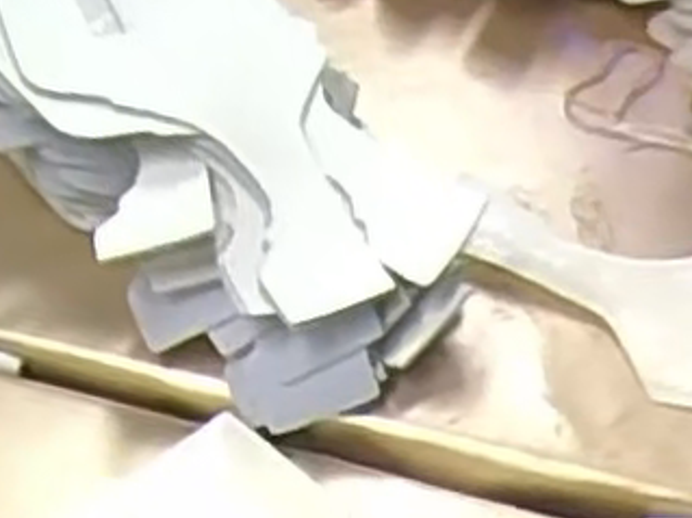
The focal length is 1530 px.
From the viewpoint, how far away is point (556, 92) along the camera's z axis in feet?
1.895

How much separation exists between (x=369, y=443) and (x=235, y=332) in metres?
0.052

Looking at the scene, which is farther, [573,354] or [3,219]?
[3,219]

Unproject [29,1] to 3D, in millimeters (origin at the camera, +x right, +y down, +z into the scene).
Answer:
(-102, -83, 506)

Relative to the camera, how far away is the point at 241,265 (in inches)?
17.91

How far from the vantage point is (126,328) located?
485 millimetres

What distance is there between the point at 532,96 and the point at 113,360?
0.196 m

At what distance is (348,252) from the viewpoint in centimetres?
46.4

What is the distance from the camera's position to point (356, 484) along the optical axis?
1.454 feet

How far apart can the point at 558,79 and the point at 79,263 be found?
19.8 cm

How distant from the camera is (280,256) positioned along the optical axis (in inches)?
18.02

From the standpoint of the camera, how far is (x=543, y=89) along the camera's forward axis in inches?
22.81

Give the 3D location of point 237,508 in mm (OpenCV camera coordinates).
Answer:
(-31, 72, 436)

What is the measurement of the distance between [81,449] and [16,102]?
11.3 centimetres

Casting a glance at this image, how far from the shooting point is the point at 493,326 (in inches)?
19.23

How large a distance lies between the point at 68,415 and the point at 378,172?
123 mm

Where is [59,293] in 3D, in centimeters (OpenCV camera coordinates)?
(-9.2, 1.1, 49.9)

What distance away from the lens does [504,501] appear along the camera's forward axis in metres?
0.448

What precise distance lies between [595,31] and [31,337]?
258 mm
